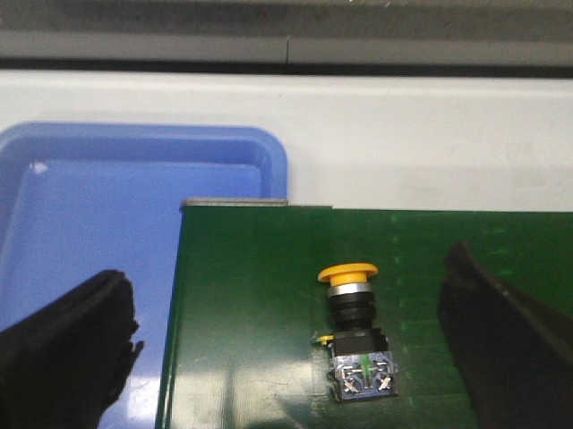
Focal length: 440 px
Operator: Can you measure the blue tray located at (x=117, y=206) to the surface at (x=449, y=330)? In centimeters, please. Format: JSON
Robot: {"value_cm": 34.2}
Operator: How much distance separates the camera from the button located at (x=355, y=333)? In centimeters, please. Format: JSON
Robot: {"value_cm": 25.9}
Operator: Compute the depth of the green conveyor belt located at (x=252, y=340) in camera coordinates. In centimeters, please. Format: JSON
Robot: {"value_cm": 27.8}
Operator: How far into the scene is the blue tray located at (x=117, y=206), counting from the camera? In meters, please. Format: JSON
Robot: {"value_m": 0.385}
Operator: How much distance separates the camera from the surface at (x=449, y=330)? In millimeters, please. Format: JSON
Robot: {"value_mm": 98}
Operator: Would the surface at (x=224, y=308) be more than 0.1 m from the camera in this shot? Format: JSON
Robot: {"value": true}
